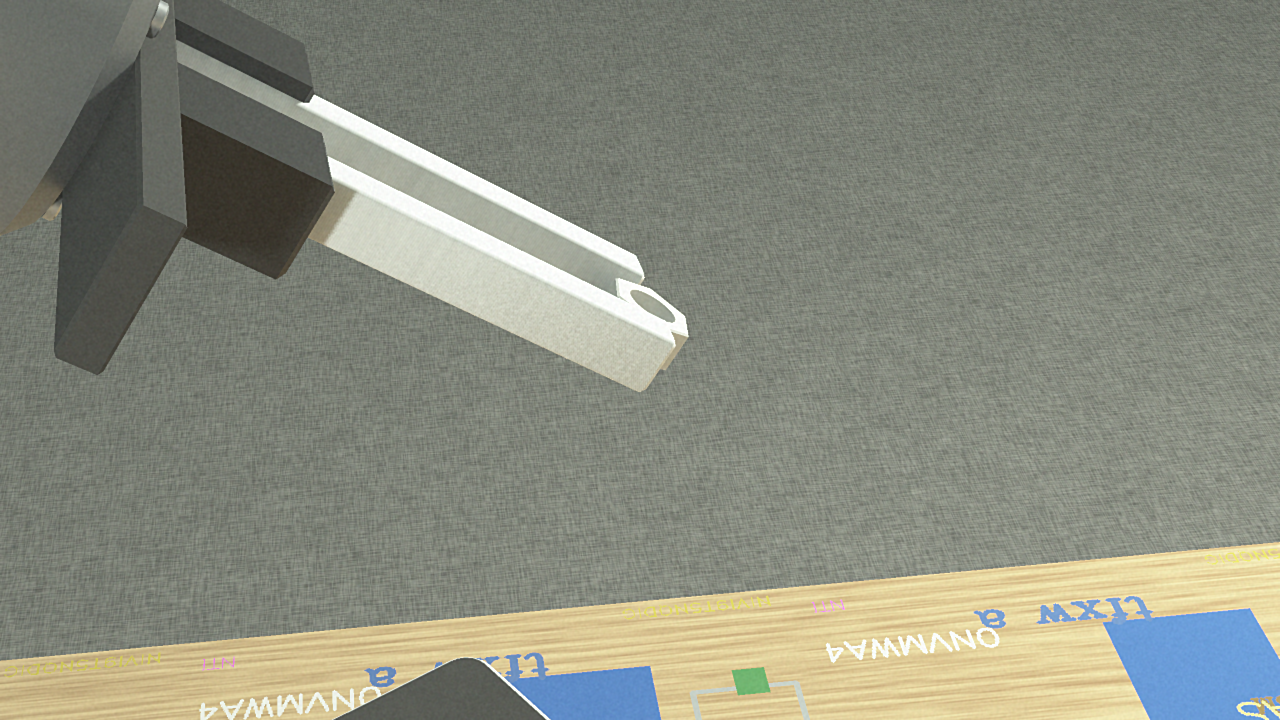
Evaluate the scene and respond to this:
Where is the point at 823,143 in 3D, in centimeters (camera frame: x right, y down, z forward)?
(21.7, -25.6, 251.5)

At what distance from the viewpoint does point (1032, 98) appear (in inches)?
102.77

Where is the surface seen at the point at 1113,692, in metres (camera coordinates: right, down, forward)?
(0.166, 0.117, 0.748)

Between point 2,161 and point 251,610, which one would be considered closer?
point 2,161

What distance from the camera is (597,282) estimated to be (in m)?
0.330

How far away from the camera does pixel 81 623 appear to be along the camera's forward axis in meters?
1.790

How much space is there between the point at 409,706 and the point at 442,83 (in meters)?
1.992

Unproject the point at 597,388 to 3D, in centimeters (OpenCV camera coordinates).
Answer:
(-4.2, 2.8, 208.2)

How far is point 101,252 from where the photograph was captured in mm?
237

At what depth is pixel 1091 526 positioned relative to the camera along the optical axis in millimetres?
1888

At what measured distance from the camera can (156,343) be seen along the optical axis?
215.9 centimetres

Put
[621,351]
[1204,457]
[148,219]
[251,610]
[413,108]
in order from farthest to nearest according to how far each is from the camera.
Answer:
[413,108] → [1204,457] → [251,610] → [621,351] → [148,219]

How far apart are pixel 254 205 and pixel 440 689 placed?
19.06 inches

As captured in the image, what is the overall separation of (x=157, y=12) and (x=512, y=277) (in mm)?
63

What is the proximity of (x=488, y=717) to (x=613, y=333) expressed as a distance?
1.444ft

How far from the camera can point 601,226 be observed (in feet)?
7.719

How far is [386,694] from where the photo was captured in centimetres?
73.9

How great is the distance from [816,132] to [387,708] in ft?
6.141

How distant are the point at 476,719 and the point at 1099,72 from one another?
209.9cm

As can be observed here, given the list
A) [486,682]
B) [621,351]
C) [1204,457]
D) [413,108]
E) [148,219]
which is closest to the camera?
[148,219]

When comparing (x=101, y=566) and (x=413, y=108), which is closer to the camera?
(x=101, y=566)

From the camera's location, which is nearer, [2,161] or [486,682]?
[2,161]

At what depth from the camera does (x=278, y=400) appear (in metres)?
2.070
